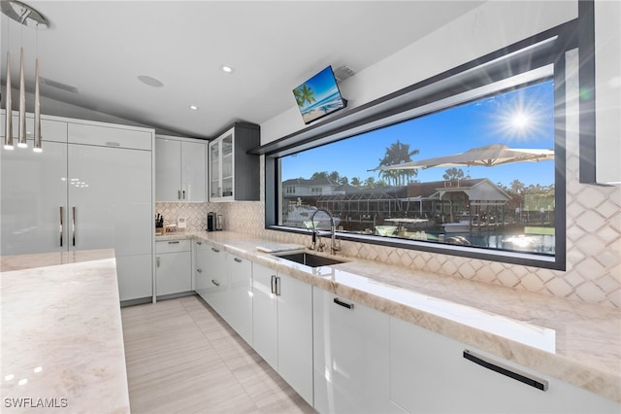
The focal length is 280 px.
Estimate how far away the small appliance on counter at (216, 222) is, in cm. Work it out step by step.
Endpoints: (212, 211), (212, 231)
Real size: about 32.8 cm
Apparent size = 231 - 211 = 20 px
Depth = focal length * real size / apparent size = 280 * 32.8 / 20 = 459.2 cm
